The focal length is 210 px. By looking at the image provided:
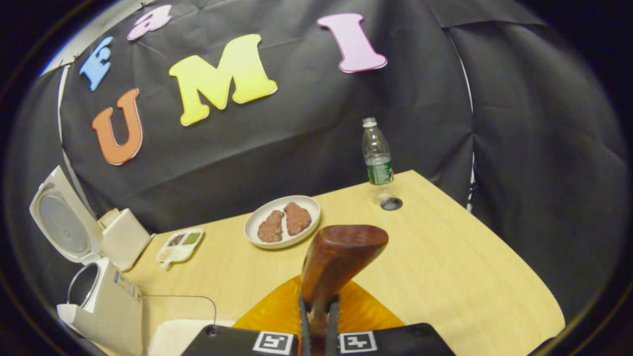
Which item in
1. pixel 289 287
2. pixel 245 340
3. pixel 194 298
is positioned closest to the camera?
pixel 245 340

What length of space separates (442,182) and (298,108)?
25.90 inches

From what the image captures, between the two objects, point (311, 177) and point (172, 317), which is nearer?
point (172, 317)

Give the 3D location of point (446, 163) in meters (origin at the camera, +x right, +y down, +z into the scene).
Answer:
(0.533, -0.081, 0.739)

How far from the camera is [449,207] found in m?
0.40

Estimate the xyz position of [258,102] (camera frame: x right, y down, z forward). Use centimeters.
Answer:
(-18.9, -28.5, 62.9)

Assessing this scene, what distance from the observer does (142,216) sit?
647mm

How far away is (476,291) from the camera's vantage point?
190 mm

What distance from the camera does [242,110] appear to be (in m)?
0.63

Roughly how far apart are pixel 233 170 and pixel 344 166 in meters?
0.39

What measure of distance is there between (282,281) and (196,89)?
728 millimetres

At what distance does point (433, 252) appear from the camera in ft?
0.98

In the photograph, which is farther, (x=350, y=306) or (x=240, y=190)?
(x=240, y=190)

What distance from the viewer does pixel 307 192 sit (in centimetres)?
73.2

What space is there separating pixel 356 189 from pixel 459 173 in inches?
20.69

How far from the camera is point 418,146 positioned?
710 mm

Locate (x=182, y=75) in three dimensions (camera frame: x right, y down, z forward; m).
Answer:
(-0.488, -0.441, 0.559)

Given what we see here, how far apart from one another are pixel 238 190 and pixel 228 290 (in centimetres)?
44.0

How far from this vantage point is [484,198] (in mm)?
692

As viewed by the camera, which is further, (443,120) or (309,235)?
(443,120)

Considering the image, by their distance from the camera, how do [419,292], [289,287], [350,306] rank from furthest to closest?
1. [419,292]
2. [289,287]
3. [350,306]

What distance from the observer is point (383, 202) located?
0.49 meters

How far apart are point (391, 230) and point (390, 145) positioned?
41.7cm
